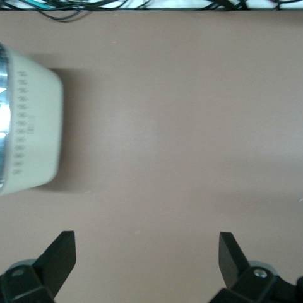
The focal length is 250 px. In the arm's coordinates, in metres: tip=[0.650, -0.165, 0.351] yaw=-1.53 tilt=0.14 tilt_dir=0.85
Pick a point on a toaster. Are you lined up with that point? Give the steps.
Toaster: at (3, 120)
Where the gripper would land: (175, 185)
Offset right in the picture ≈ -0.247 m
Offset up in the picture ≈ 0.118 m
Picture right, in the arm's axes = (cos(yaw), sin(yaw)) = (cos(-1.53), sin(-1.53)) = (0.041, -0.999)
Picture up, in the arm's axes = (-sin(yaw), cos(yaw)) = (0.999, 0.041)
Move = offset right × picture right + offset up × picture up = -0.247 × (0.041, -0.999) + 0.118 × (0.999, 0.041) = (0.108, 0.252) m
New position = tip + move = (0.650, -0.165) + (0.108, 0.252) = (0.758, 0.087) m
Length of the move = √(0.108² + 0.252²) = 0.274 m
Lined up (within 0.02 m)? 0.274 ≥ 0.02, so no
